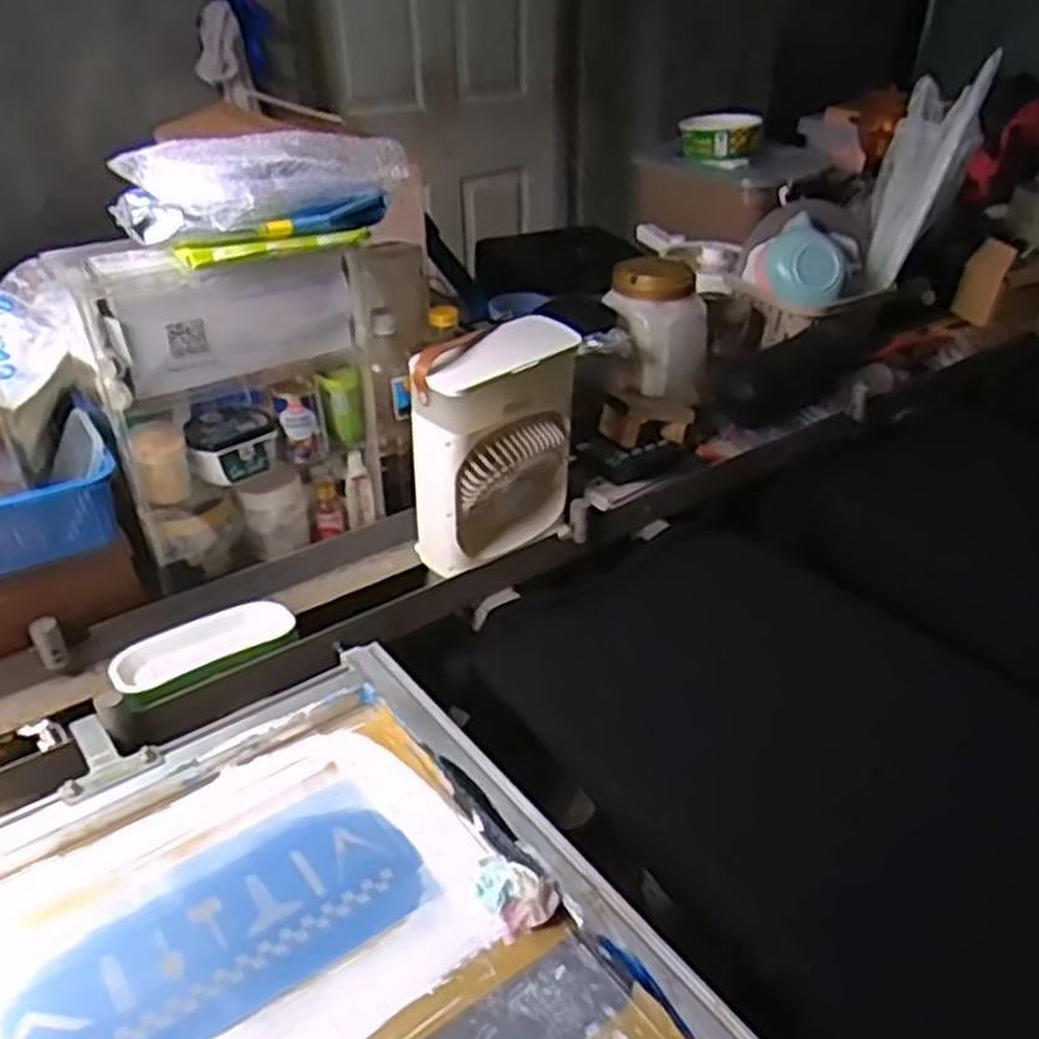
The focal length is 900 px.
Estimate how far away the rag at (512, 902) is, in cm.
69.0
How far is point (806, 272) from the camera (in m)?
1.457
